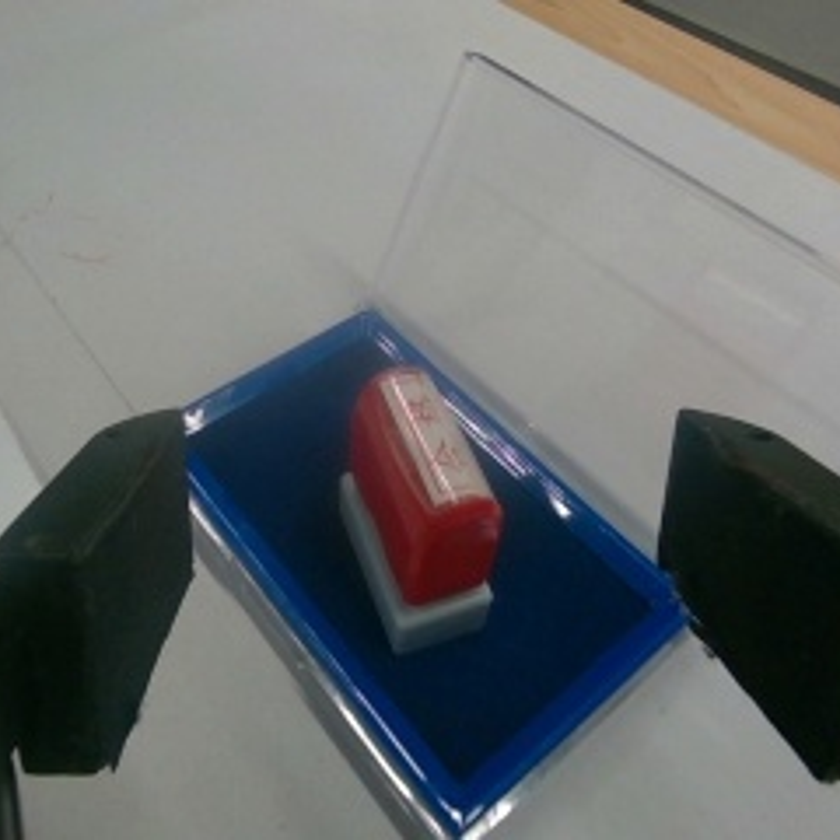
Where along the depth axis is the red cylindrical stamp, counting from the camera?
The estimated depth of the red cylindrical stamp from the camera is 161 mm.
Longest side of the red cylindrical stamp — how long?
Lengthwise, the red cylindrical stamp comes in at around 52 mm.
